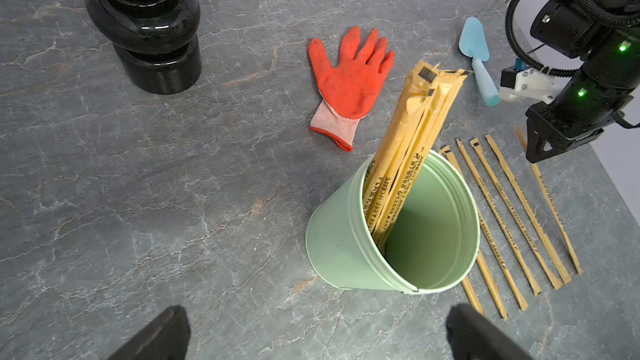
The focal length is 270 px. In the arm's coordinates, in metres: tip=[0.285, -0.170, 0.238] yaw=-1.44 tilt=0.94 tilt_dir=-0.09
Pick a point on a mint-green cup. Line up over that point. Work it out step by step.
Mint-green cup: at (436, 232)
Where the gripper would land: (254, 308)
Error right in the picture ≈ 0.150 m
Error up in the picture ≈ 0.060 m
Picture right, in the arm's axes = (cos(yaw), sin(yaw)) = (cos(-1.44), sin(-1.44)) = (0.130, -0.991)
Picture up, in the arm's axes = (-sin(yaw), cos(yaw)) = (0.991, 0.130)
Move = error right * picture right + error up * picture up = 0.150 * (0.130, -0.991) + 0.060 * (0.991, 0.130) = (0.079, -0.141) m
Goal = tip + move = (0.285, -0.170) + (0.079, -0.141) = (0.364, -0.311) m
Length of the move = sqrt(0.079^2 + (-0.141)^2) = 0.162 m
Lined up to begin with (within 0.02 m)? 0.162 >= 0.02, so no
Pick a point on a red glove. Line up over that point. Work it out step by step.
Red glove: at (351, 83)
Where the gripper would land: (254, 308)
Error right in the picture ≈ 0.120 m
Error up in the picture ≈ 0.294 m
Picture right, in the arm's axes = (cos(yaw), sin(yaw)) = (cos(-1.44), sin(-1.44)) = (0.130, -0.991)
Picture up, in the arm's axes = (-sin(yaw), cos(yaw)) = (0.991, 0.130)
Move = error right * picture right + error up * picture up = 0.120 * (0.130, -0.991) + 0.294 * (0.991, 0.130) = (0.307, -0.081) m
Goal = tip + move = (0.285, -0.170) + (0.307, -0.081) = (0.592, -0.251) m
Length of the move = sqrt(0.307^2 + (-0.081)^2) = 0.318 m
Lined up to begin with (within 0.02 m)? 0.318 >= 0.02, so no
